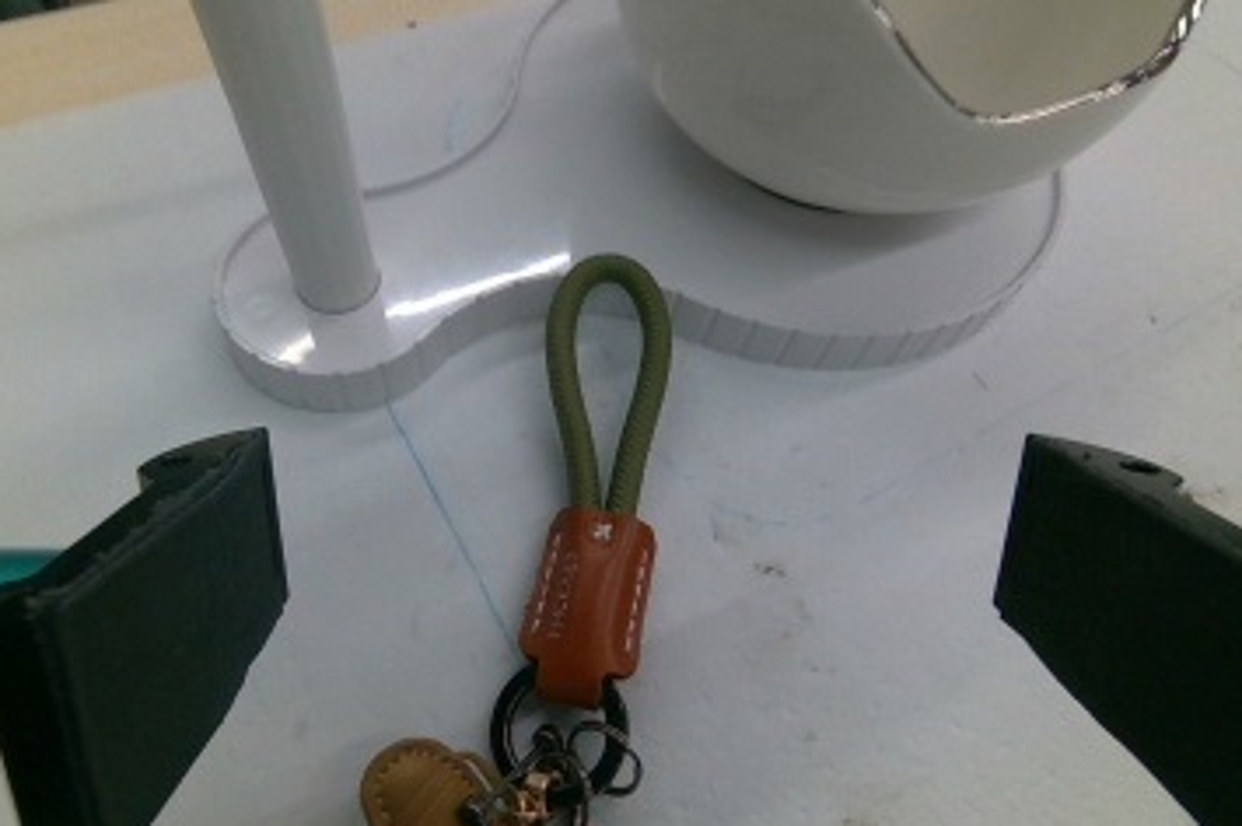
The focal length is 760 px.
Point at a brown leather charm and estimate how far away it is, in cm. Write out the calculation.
Position in the image: (586, 607)
Edges: (570, 701), (604, 512)
Span in the image = sqrt((604 - 570)**2 + (701 - 512)**2) = 192 px
Real span ~ 3.8 cm
Distance = focal length * real span / span in the image = 760 * 3.8 / 192 = 15.0 cm
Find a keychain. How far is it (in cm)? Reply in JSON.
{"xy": [435, 796], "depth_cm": 13.1}
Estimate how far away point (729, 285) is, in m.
0.194
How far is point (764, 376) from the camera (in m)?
0.197
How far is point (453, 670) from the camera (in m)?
0.155
